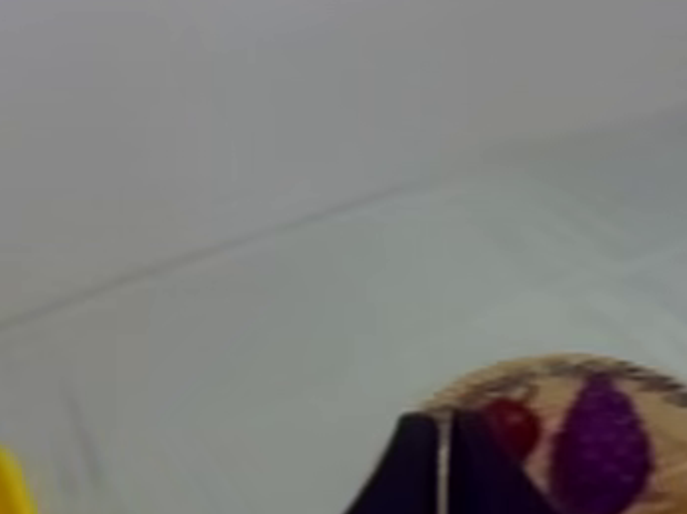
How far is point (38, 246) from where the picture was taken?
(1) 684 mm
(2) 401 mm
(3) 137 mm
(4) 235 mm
(1) 684 mm
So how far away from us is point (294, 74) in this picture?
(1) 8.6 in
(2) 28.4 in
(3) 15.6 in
(2) 28.4 in
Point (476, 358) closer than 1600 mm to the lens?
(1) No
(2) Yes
(2) Yes
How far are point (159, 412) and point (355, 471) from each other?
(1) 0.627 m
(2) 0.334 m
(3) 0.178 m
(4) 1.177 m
(3) 0.178 m
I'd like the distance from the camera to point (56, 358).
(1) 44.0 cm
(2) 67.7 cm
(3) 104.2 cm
(2) 67.7 cm
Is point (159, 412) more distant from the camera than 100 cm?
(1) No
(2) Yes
(1) No
